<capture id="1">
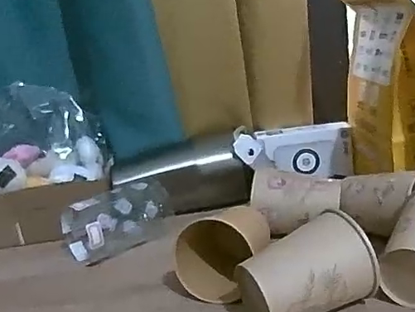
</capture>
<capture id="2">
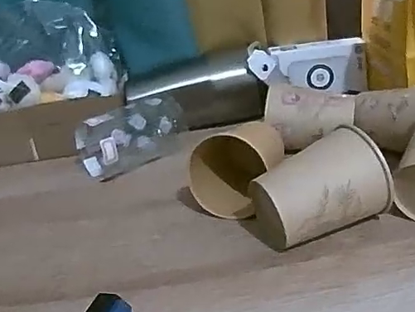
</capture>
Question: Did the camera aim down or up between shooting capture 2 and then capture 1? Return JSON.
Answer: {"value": "up"}

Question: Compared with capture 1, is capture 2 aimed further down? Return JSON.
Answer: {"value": "yes"}

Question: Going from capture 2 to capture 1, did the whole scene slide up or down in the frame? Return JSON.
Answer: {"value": "down"}

